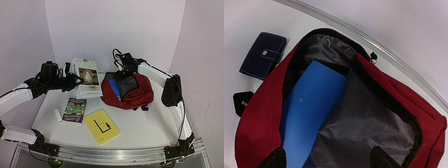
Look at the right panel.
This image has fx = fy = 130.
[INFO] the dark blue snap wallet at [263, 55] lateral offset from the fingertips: 14 cm left.
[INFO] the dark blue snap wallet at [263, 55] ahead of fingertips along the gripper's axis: 18 cm.
